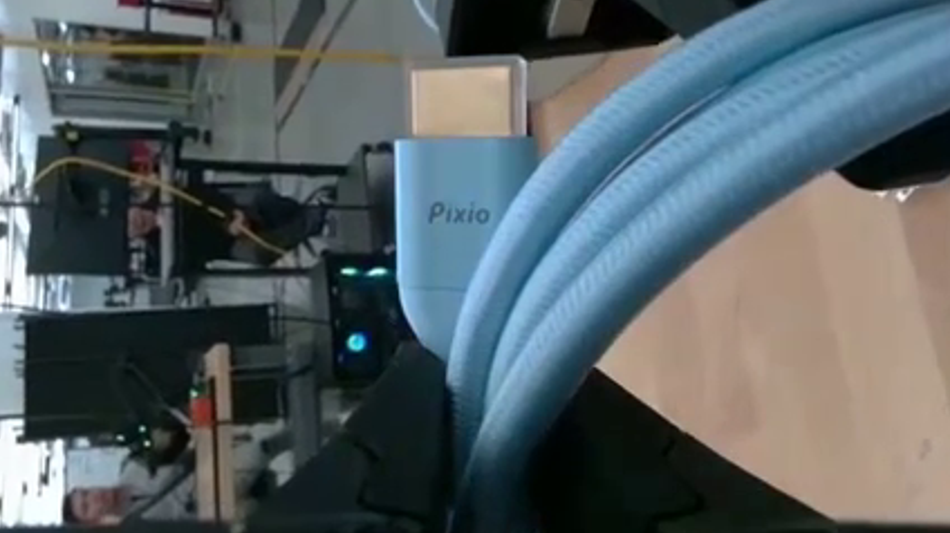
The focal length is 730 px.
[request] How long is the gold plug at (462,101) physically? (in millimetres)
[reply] 16
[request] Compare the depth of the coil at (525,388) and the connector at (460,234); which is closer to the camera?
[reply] coil
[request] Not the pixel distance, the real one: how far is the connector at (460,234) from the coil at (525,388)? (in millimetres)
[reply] 27
